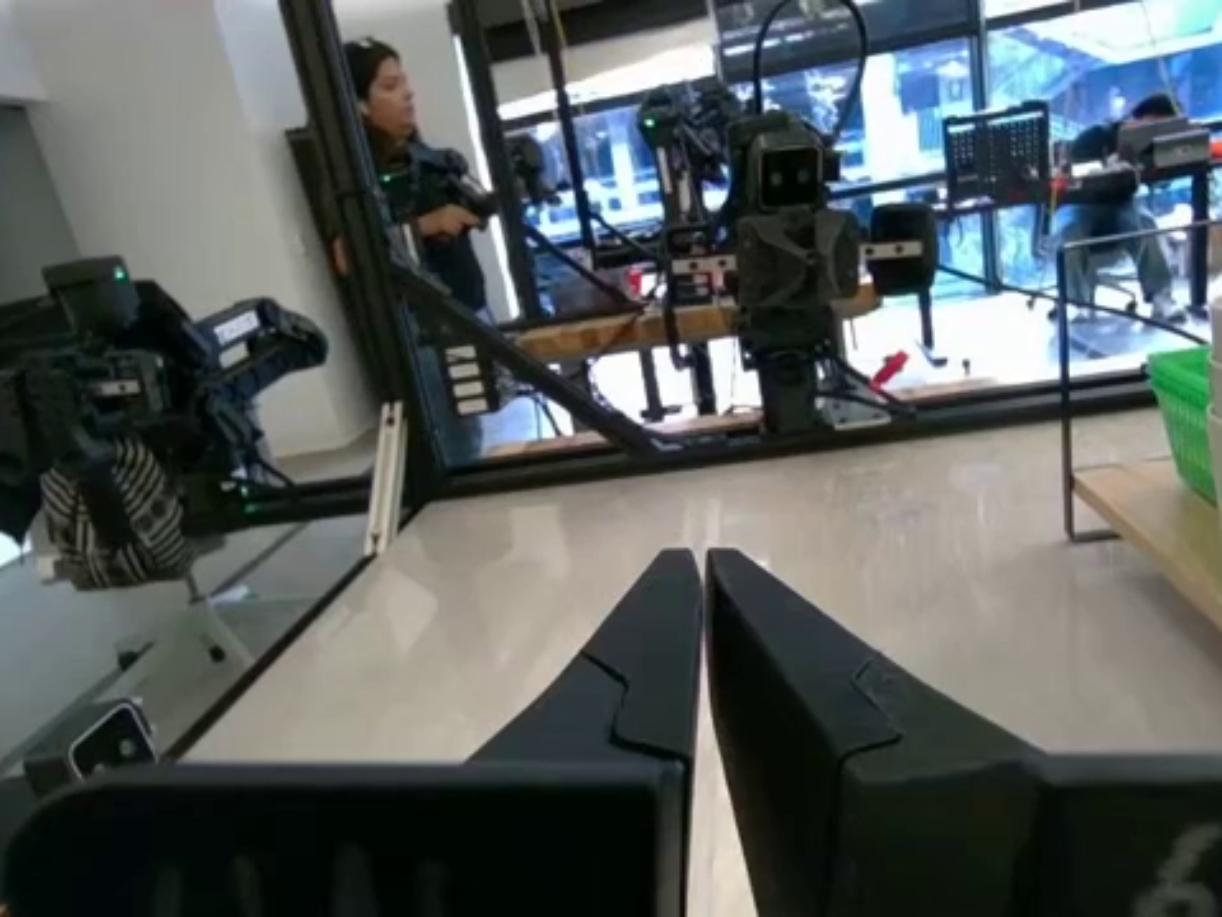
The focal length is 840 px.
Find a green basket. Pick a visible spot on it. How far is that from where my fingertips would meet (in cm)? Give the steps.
Where the fingertips would meet: pixel (721, 606), depth ≈ 10.9 cm
Green basket: pixel (1182, 370), depth ≈ 44.1 cm
Ahead = object depth - fingertip depth = 44.1 - 10.9 = 33.2 cm
Right of the fingertips ≈ 27.9 cm
Down from the fingertips ≈ -6.8 cm
Distance = √(ahead² + right² + down²) = √(33.2² + 27.9² + (-6.8)²) = 43.9 cm
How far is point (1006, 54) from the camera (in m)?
2.878
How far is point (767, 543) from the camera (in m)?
0.586
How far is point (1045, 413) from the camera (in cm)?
71.3
